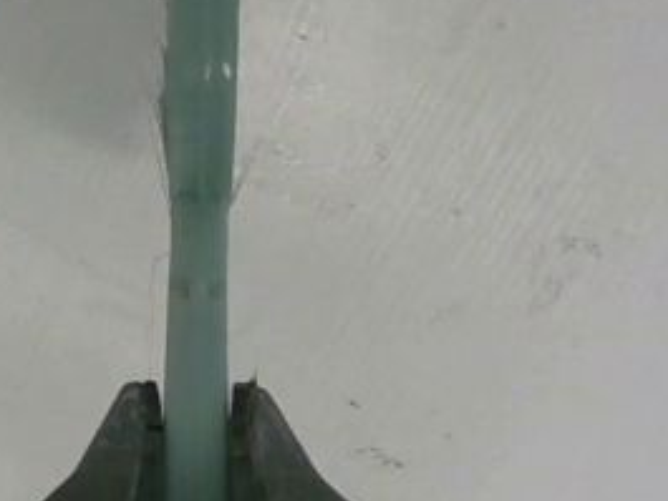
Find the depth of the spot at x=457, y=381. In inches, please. 14.3 in
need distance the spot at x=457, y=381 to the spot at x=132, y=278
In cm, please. 11.4 cm
